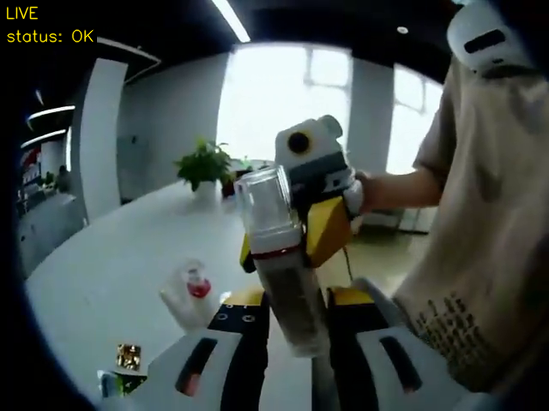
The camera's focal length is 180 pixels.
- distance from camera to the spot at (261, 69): 1.8 m
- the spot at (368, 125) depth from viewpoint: 2.0 m
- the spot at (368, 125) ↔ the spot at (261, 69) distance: 1.6 m
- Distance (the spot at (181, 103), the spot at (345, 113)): 2.3 m
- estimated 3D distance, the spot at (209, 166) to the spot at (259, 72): 1.8 m
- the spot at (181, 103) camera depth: 1.9 m
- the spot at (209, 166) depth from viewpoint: 0.9 m
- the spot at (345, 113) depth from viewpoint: 2.0 m
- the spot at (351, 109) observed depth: 1.9 m
